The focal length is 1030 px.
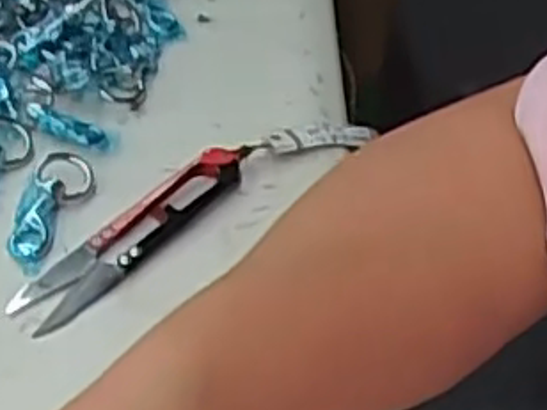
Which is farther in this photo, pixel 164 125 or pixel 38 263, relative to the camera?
pixel 164 125

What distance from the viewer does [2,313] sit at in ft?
1.155

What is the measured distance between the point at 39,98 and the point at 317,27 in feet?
0.470

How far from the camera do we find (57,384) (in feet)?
1.091

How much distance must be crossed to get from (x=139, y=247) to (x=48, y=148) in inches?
2.67

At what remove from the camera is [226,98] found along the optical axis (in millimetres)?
438

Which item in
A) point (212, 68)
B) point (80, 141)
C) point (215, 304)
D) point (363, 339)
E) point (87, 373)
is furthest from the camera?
point (212, 68)

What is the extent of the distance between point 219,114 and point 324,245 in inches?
6.47

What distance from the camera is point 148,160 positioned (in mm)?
412

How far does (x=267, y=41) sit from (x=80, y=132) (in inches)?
4.22

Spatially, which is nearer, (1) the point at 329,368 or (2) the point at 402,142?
(1) the point at 329,368

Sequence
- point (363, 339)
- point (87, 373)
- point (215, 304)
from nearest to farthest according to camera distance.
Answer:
1. point (215, 304)
2. point (363, 339)
3. point (87, 373)

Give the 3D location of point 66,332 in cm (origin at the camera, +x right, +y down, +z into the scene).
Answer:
(-7.0, 4.3, 34.8)

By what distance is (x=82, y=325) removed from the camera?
35.0 centimetres

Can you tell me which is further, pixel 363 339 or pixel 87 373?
pixel 87 373

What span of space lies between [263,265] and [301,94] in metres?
0.186

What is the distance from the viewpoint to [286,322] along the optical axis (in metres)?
0.262

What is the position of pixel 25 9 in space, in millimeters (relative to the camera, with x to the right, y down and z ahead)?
(-113, -89, 465)

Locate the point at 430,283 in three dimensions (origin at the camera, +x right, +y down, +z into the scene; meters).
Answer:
(0.046, 0.023, 0.306)

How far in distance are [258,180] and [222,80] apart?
0.197 ft

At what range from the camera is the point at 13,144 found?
0.409 m

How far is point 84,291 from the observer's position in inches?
14.17

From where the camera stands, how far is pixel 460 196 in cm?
32.3
